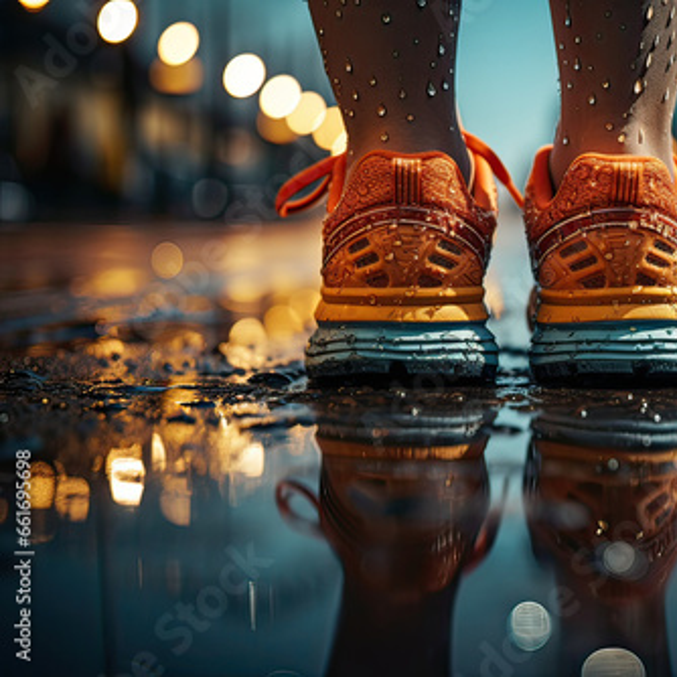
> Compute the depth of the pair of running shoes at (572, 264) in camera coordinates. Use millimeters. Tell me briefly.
It's 672 mm away.
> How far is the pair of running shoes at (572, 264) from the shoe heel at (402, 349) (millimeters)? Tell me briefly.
Best guess: 87 mm.
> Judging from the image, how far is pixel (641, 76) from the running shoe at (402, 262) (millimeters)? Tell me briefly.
My estimate is 137 mm.
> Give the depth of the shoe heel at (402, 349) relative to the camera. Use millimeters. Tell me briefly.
About 654 mm.
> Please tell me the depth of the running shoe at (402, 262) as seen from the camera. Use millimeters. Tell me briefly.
The camera is 664 mm from the running shoe at (402, 262).
